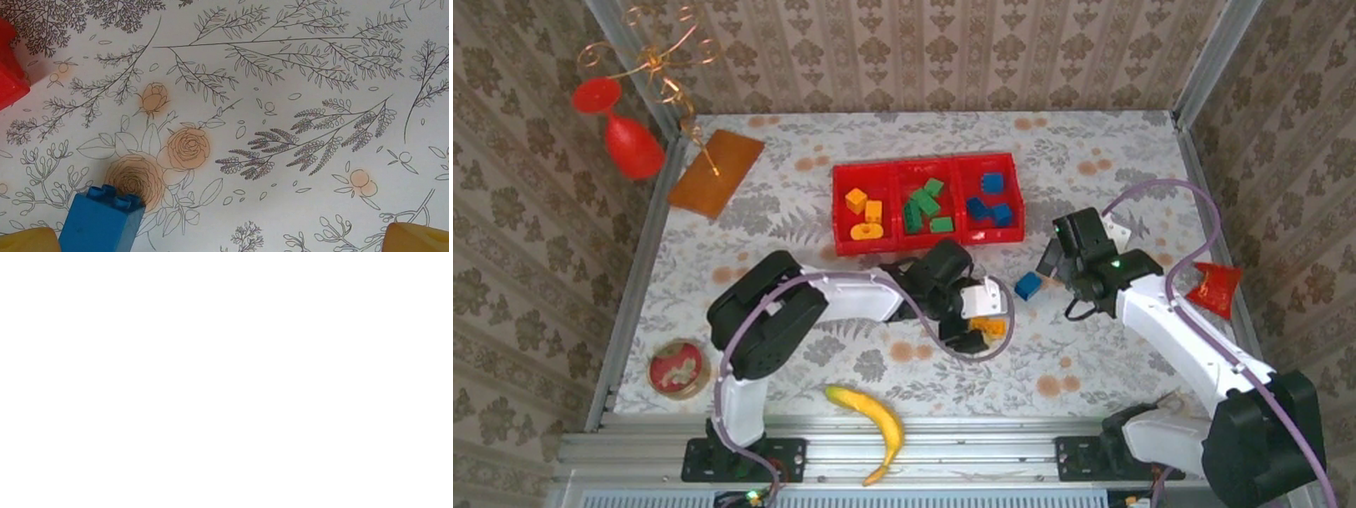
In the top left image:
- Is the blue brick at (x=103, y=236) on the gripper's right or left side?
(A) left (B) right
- A
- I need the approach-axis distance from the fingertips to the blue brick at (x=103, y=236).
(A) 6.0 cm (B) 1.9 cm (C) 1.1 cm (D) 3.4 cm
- A
